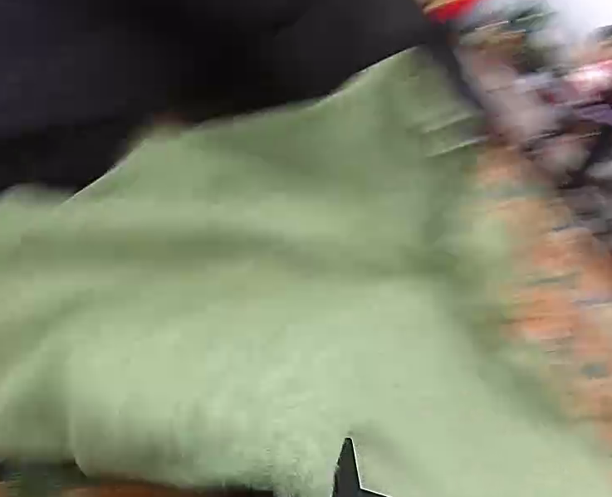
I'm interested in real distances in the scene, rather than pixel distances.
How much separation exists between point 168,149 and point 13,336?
0.075m

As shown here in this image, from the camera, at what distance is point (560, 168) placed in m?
1.822

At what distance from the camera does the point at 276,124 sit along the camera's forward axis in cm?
16.8

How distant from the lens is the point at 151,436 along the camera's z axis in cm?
10.1

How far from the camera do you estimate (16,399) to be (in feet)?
0.354

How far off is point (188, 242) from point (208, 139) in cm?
3.9

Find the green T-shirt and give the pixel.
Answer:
(231,301)

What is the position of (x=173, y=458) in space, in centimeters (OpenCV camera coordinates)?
(-2.9, 4.5, 10.0)

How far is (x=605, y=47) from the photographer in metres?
1.549

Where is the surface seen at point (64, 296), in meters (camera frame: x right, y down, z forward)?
(-0.065, 0.011, 0.124)

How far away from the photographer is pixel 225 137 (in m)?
0.163

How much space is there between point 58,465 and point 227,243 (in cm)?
8.2

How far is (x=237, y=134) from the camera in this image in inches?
6.47

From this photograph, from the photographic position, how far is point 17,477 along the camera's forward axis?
0.115m
